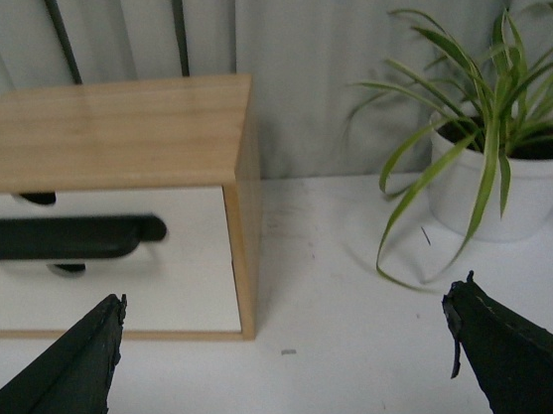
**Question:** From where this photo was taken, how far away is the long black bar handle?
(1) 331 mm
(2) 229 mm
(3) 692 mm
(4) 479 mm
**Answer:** (1)

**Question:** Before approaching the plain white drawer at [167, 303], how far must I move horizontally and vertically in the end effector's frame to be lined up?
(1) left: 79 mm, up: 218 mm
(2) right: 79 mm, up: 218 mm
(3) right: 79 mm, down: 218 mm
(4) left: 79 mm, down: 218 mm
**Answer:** (4)

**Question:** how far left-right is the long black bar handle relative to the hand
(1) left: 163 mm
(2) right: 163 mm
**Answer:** (1)

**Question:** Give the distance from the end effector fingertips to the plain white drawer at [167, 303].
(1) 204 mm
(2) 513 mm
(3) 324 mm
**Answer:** (3)

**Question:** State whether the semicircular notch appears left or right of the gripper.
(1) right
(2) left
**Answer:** (2)

